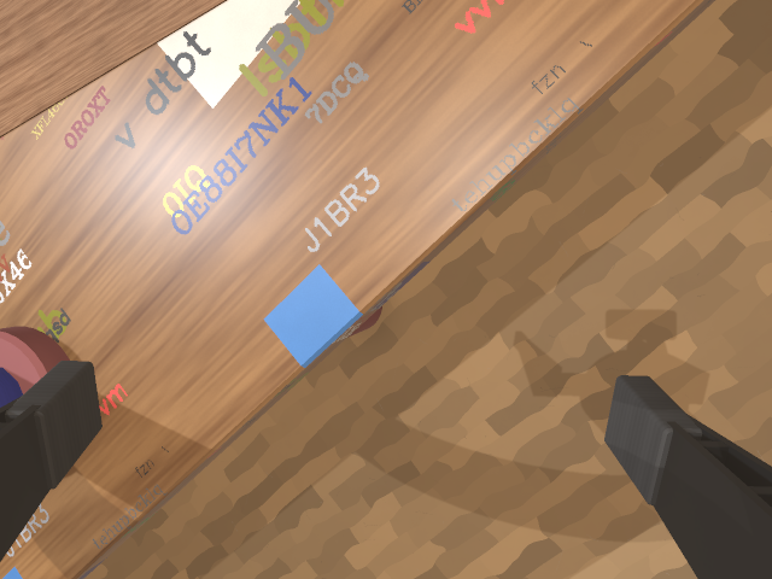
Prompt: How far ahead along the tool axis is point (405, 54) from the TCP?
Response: 173 mm forward.

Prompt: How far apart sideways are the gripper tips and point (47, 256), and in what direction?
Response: Around 185 mm left.

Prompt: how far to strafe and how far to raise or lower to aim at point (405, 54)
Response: Shift 21 mm right and 77 mm up.

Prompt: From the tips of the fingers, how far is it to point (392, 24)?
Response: It measures 201 mm.

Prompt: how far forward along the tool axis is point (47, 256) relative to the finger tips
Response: Roughly 217 mm.

